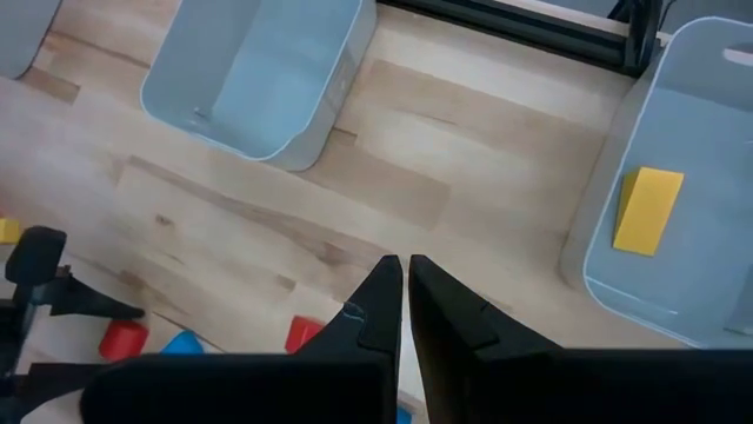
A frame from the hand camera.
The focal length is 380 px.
relative to the yellow block at 652,184, is the red block at 304,328 down or up in the photo
Answer in JSON.
Answer: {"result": "down"}
Taking the red block at 304,328 as the fixed target, in which direction, right or left, must the yellow block at 652,184 travel within the frame? Answer in JSON.
Answer: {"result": "left"}
Which way must the red cylinder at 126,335 move to reach the bin at 254,66, left or right? Answer in JSON.
Answer: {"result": "right"}
Judging by the photo, is the blue block at 184,340 more to the left or more to the right than the red block at 304,328? Answer in JSON.
Answer: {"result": "left"}
is the bin at 254,66 down or up from the red block at 304,328 in the photo? one word answer
Answer in JSON.
Answer: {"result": "up"}
In the image, is the yellow block at 652,184 up or down from the red cylinder? Answer in JSON.
Answer: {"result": "up"}
